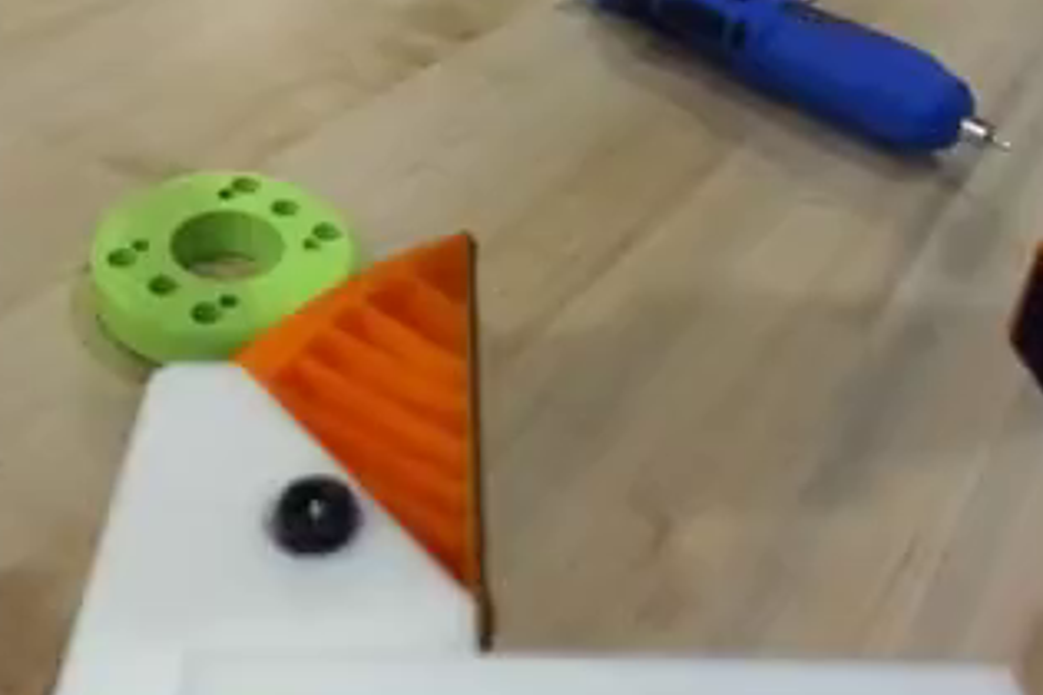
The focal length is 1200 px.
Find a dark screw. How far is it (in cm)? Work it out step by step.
Pixel: (316, 521)
Endpoints: (273, 516), (359, 516)
Size in pixels = 359 - 273 = 86 px
Actual size: about 1.1 cm
Depth = focal length * actual size / size in pixels = 1200 * 1.1 / 86 = 15.3 cm
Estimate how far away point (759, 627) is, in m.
0.338
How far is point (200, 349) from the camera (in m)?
0.373
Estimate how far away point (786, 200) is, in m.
0.508
